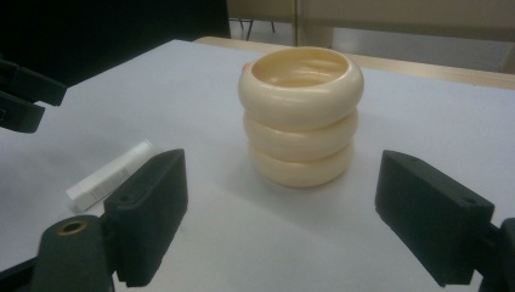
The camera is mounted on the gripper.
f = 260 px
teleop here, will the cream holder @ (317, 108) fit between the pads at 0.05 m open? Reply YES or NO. NO
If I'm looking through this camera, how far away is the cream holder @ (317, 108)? Around 0.188 m.
